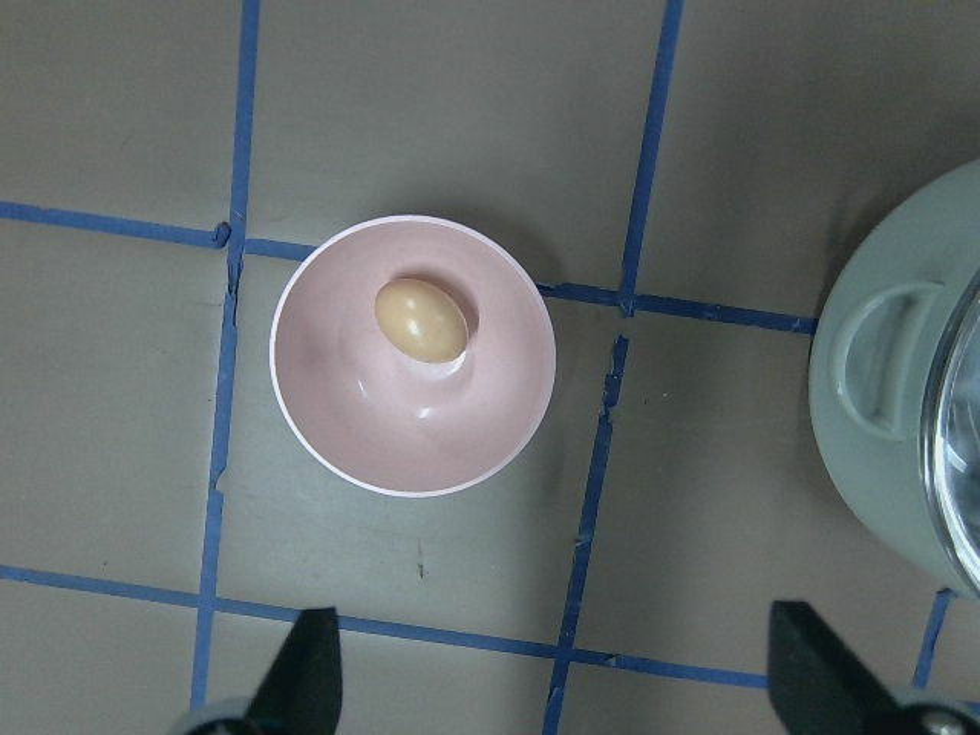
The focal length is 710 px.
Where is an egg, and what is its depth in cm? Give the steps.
Pixel: (420, 317)
Edge pixels: (385, 284), (457, 356)
Span in the image = √((457 - 385)² + (356 - 284)²) = 102 px
Physical span ≈ 5.8 cm
Depth = focal length · physical span / span in the image = 710 · 5.8 / 102 = 40.4 cm
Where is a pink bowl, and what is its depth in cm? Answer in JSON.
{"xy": [409, 427], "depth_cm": 43.0}
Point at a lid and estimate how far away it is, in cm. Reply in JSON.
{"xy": [951, 490], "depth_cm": 31.0}
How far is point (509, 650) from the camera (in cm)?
46.4
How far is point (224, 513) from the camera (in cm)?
45.1
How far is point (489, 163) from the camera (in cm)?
41.4
